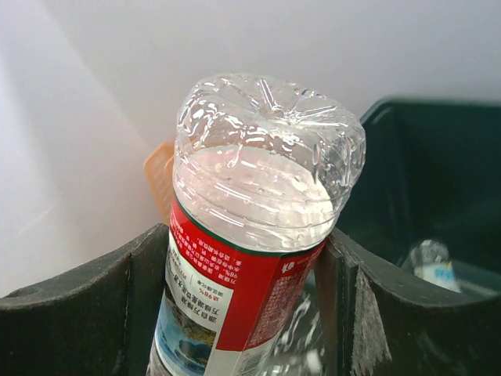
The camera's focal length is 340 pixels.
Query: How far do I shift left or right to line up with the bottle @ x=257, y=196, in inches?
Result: 0.3 right
